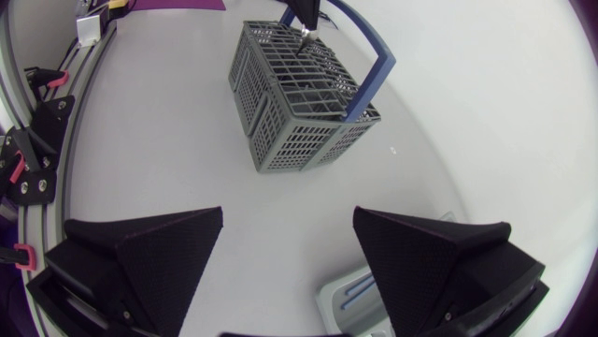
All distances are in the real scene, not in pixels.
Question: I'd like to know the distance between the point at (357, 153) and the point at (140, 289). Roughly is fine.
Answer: Approximately 16 in

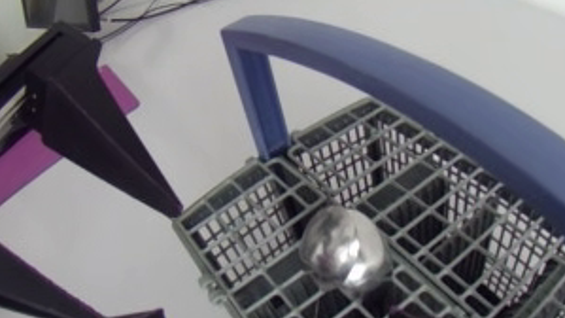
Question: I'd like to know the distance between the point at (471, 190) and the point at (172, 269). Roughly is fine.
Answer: Approximately 10 in

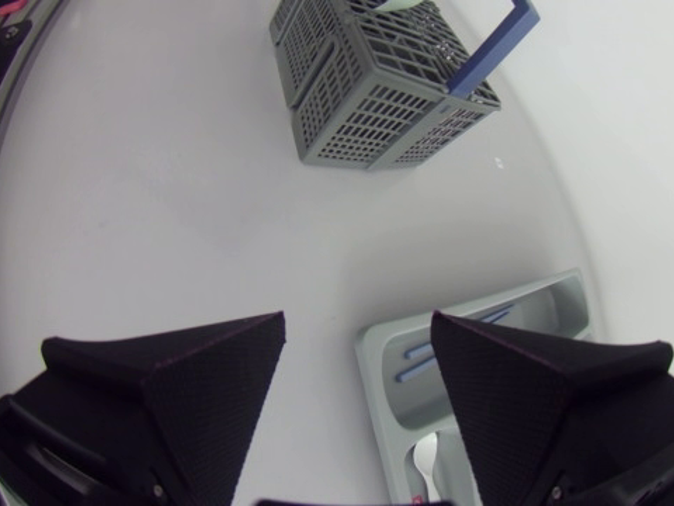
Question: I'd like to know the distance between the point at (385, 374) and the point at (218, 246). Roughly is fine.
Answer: Approximately 6 in

